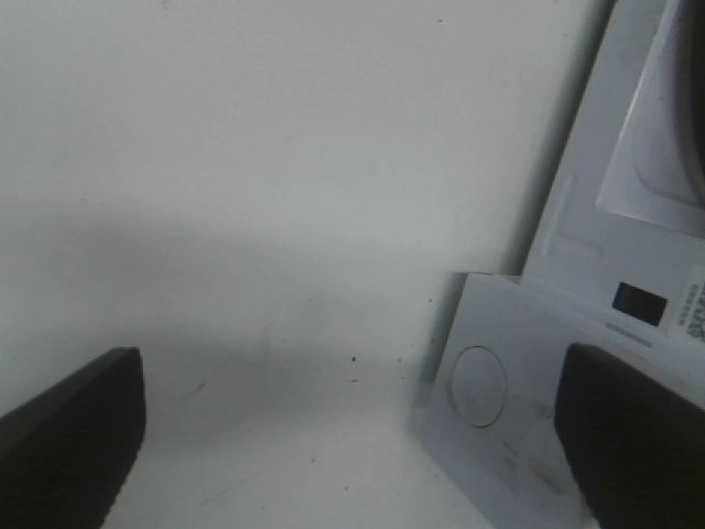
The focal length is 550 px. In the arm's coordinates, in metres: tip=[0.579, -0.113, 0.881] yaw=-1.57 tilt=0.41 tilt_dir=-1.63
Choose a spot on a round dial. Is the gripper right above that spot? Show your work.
Round dial: at (480, 386)
Where the gripper would land: (222, 207)
Error right in the picture ≈ 0.103 m
Error up in the picture ≈ -0.084 m
Picture right, in the arm's axes = (cos(yaw), sin(yaw)) = (cos(-1.57), sin(-1.57)) = (0.001, -1.000)
Picture up, in the arm's axes = (-sin(yaw), cos(yaw)) = (1.000, 0.001)
Move = error right × picture right + error up × picture up = 0.103 × (0.001, -1.000) + (-0.084) × (1.000, 0.001) = (-0.084, -0.103) m
Target = tip + move = (0.579, -0.113) + (-0.084, -0.103) = (0.495, -0.216) m
Distance to move = √((-0.084)² + (-0.103)²) = 0.133 m
Lined up (within 0.02 m)? 0.133 ≥ 0.02, so no
